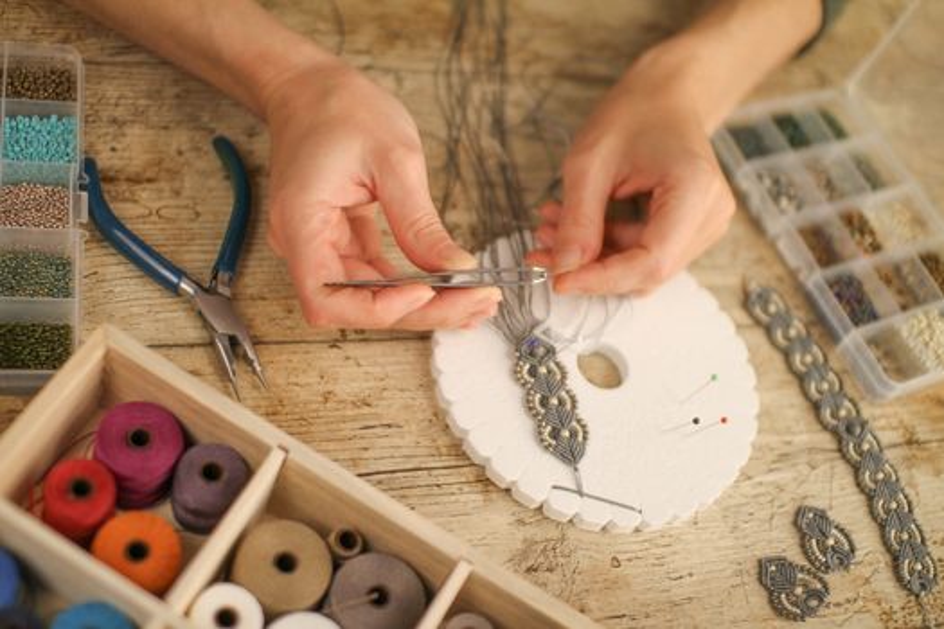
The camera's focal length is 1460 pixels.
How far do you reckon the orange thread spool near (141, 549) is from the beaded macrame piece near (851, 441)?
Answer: They're about 0.363 m apart.
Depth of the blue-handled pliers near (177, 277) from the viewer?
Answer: About 0.696 m from the camera.
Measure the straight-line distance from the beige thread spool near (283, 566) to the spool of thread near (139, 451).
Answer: Estimated: 0.076 m.
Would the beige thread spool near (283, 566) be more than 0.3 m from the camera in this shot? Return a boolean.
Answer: True
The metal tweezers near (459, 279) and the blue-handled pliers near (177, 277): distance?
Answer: I'd say 0.137 m.
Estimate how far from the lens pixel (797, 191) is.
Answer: About 0.826 m.
